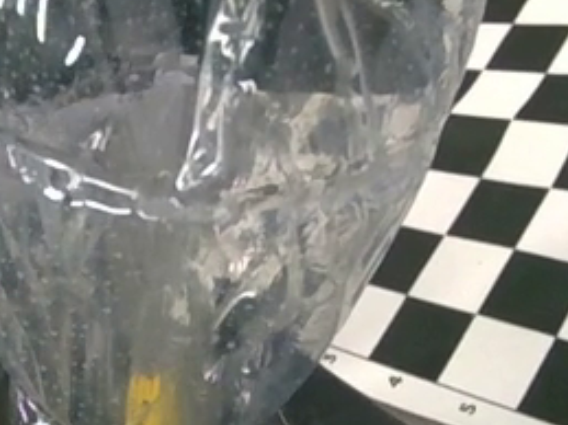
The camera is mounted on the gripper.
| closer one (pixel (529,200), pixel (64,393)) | pixel (64,393) |
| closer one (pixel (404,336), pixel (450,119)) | pixel (404,336) |
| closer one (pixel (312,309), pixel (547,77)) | pixel (312,309) |
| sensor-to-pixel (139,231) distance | 0.08 meters |
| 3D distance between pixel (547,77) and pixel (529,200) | 0.08 meters |
